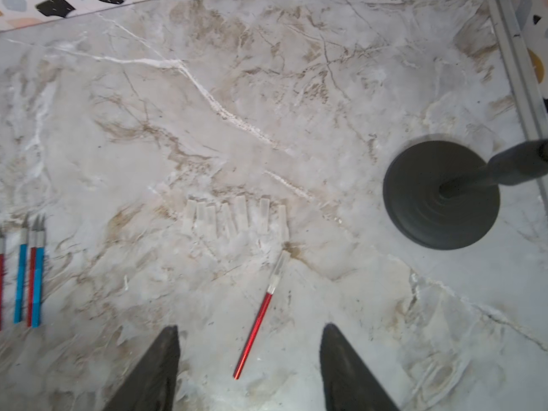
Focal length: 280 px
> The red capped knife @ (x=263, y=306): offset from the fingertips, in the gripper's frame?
Right 12 mm, down 176 mm, forward 167 mm
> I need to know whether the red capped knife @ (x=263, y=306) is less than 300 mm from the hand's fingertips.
Yes
